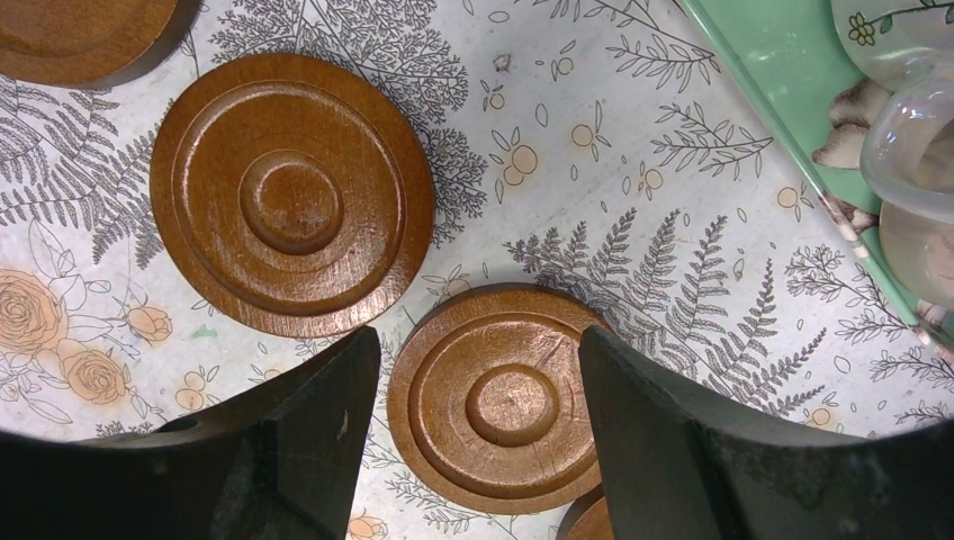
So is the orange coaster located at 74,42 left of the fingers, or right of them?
left

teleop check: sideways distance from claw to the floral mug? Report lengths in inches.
right 5.0 inches

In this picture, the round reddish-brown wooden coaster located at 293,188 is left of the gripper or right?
left

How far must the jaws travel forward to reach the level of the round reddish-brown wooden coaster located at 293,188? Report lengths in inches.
about 2.6 inches

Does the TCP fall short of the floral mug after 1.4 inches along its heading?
yes

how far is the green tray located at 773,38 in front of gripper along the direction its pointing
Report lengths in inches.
about 3.9 inches

